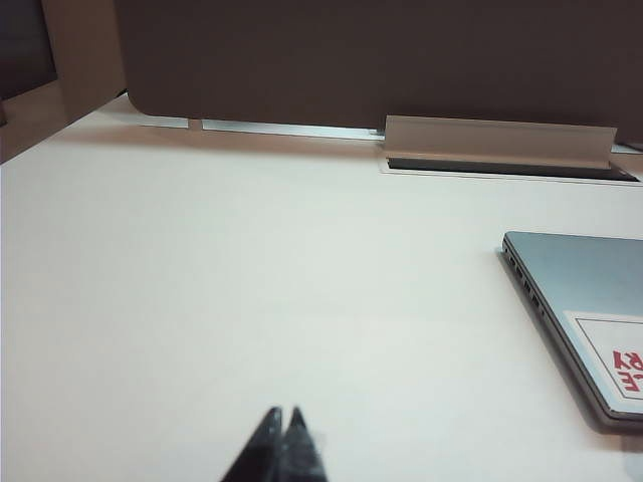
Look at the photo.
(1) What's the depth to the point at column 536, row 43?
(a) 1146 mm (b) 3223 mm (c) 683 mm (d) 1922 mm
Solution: (c)
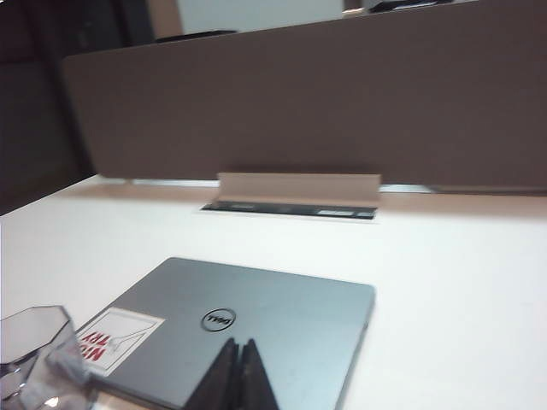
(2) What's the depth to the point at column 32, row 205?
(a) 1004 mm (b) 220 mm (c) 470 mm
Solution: (a)
